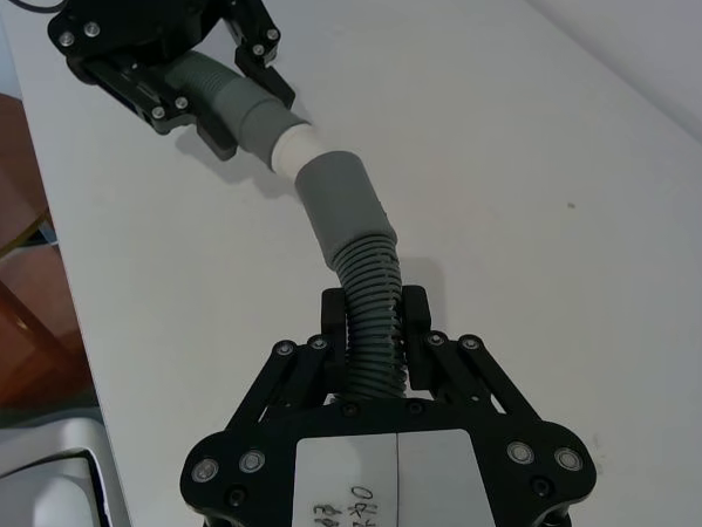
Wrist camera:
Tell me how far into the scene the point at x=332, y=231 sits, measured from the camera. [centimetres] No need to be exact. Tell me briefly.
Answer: About 17 centimetres from the camera.
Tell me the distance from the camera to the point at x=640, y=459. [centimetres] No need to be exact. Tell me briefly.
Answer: Somewhere near 23 centimetres.
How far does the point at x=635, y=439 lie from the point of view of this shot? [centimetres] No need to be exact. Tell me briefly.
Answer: Approximately 24 centimetres.
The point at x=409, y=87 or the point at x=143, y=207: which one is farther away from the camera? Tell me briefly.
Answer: That's the point at x=409, y=87.
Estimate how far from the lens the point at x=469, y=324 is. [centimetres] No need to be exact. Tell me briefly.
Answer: It's roughly 27 centimetres from the lens.
